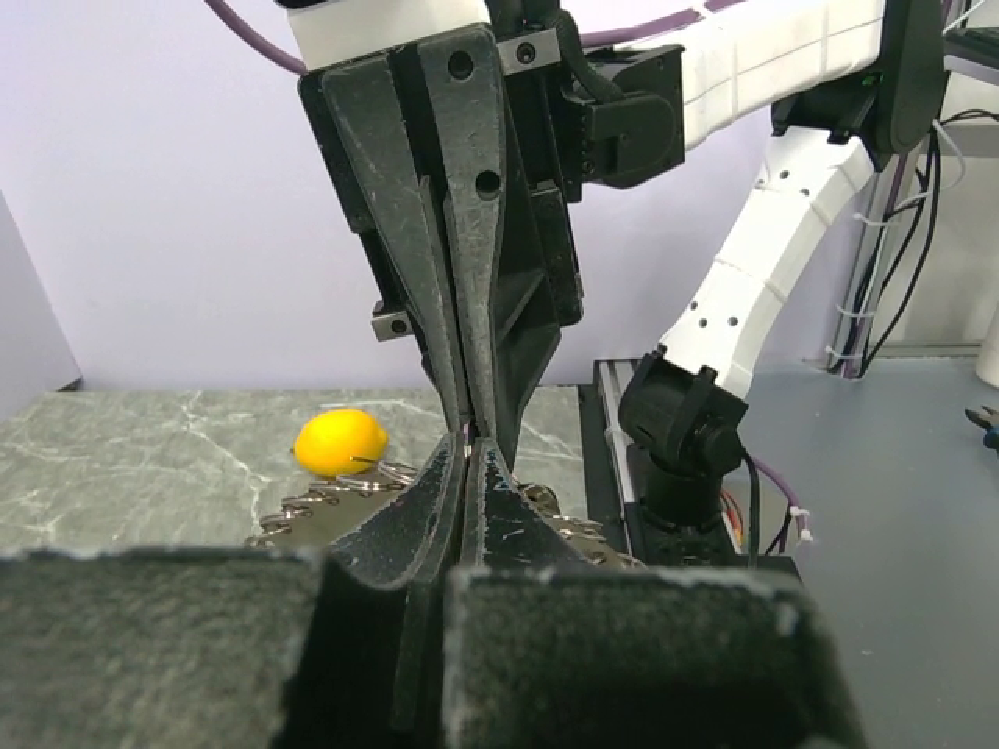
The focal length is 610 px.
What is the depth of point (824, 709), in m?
0.029
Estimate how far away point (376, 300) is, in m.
0.762
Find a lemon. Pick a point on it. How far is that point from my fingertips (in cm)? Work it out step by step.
Where the fingertips would meet: pixel (473, 451), depth ≈ 14.9 cm
Lemon: pixel (341, 436), depth ≈ 59.3 cm
Ahead = object depth − fingertip depth = 59.3 − 14.9 = 44.4 cm
Right of the fingertips ≈ -14.6 cm
Down from the fingertips ≈ 3.8 cm
Distance = √(ahead² + right² + down²) = √(44.4² + (-14.6)² + 3.8²) = 46.9 cm
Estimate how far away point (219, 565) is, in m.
0.034
